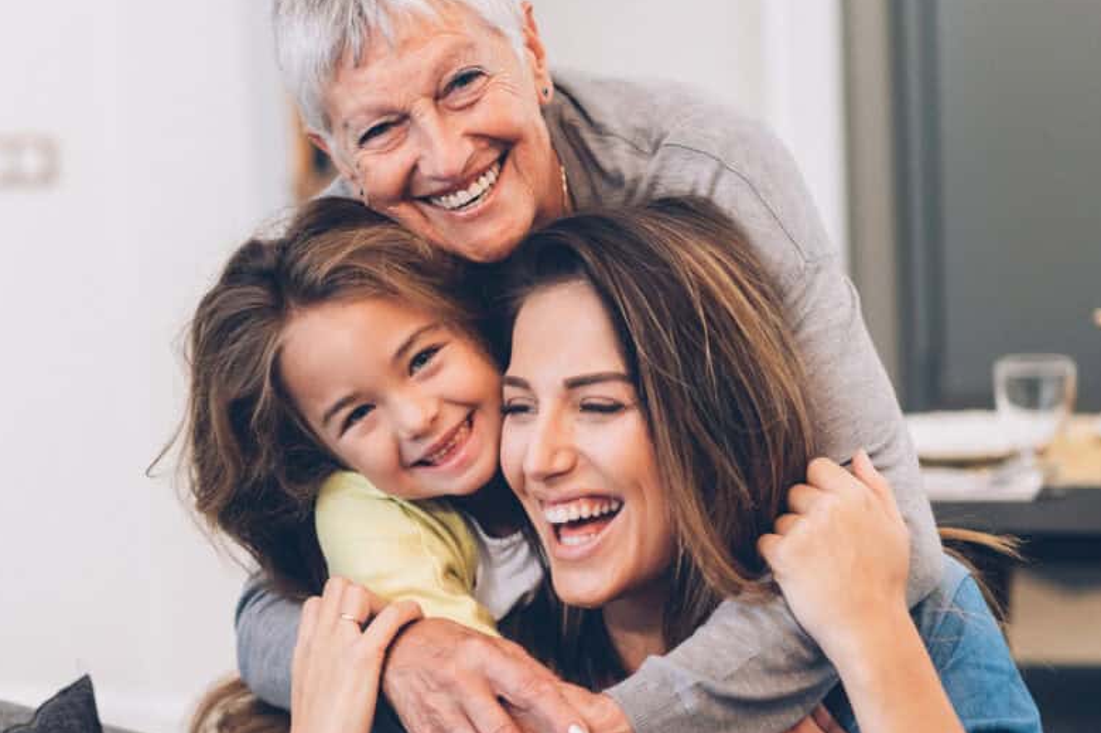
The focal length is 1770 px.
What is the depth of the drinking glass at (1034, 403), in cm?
260.7
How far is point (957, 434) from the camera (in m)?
2.66
